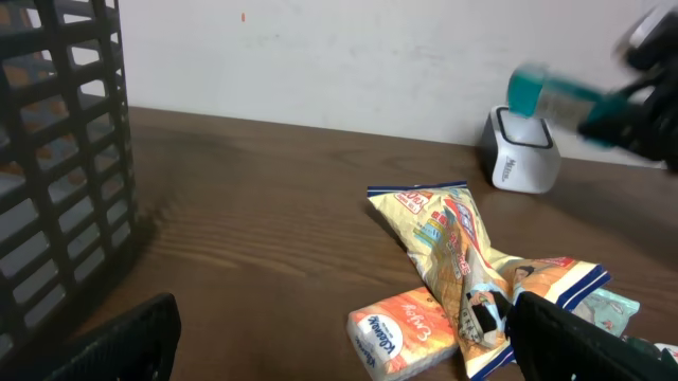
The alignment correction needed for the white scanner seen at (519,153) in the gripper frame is 24 centimeters right and 8 centimeters down.
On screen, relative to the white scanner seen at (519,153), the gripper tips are lower.
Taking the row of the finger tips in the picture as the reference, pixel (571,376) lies below it.
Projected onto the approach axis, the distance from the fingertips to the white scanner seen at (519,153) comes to 36 centimeters.
